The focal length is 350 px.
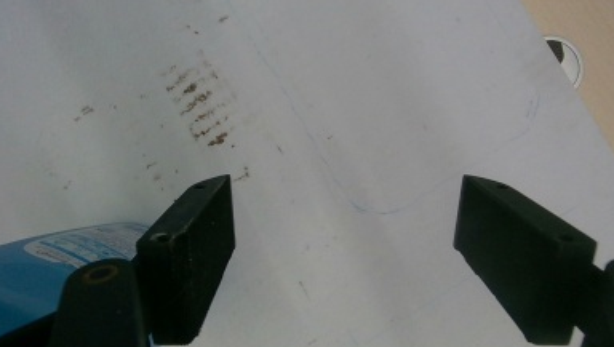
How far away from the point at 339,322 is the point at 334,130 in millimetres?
146

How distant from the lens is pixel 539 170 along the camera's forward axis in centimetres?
26.8

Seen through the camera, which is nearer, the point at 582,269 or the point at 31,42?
the point at 582,269

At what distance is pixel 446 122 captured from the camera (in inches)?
10.66

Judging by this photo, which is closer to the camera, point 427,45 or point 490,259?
point 490,259

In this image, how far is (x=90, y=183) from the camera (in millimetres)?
266

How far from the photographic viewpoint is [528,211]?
0.078 meters

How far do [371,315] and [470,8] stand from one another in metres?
0.255

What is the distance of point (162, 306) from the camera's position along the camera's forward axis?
0.072 meters

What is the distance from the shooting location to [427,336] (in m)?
0.259

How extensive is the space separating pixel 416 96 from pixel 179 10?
198mm

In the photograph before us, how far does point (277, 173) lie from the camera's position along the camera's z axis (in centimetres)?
26.8

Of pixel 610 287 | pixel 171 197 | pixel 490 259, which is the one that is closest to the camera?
pixel 610 287

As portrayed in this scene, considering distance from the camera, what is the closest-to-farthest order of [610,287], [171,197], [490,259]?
[610,287], [490,259], [171,197]

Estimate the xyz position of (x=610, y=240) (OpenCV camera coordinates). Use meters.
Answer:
(0.237, 0.053, 0.265)

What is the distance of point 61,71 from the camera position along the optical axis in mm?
272

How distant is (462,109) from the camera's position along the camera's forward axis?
271mm

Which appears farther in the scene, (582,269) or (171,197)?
(171,197)

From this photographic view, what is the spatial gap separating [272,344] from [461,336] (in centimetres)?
14.3

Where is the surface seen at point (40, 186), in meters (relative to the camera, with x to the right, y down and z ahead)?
(-0.202, 0.010, 0.266)

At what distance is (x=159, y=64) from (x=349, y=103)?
15.1 cm

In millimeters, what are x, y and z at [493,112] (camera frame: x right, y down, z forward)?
(147, -48, 271)

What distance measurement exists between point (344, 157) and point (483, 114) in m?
0.116
